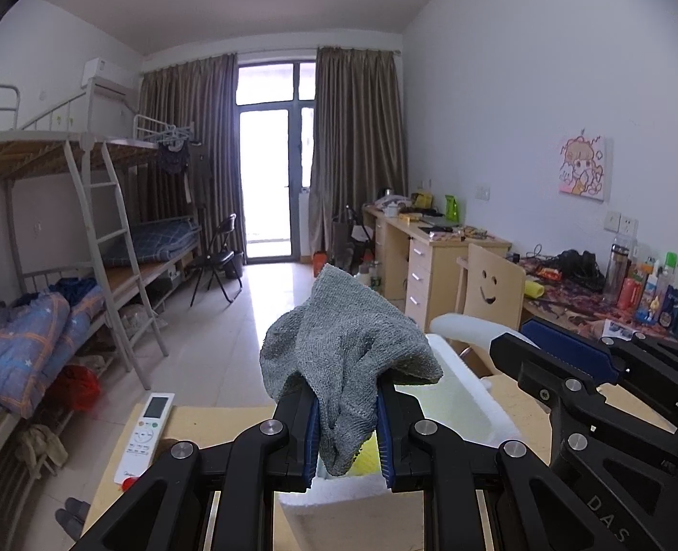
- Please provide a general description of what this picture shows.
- The picture shows a dormitory-style room with bunk beds on the left, cluttered desks on the right and a bright glass door at the back, while a black gripper in the foreground holds a grey cloth above a white box.
- What is the distance between the camera and point [382, 411] (centimetres)? Format: JSON
- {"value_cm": 8}
- What is the depth value of the white foam box at [345, 516] (centimetres)? Format: JSON
- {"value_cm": 14}
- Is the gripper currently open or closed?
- Closed on an object
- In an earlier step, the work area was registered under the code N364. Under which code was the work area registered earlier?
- N364
- Need depth of the wooden tabletop at [191, 420] from the camera. Measure in centimetres. Format: JSON
- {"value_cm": 37}
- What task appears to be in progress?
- Moving a grey cloth into or out of a white box
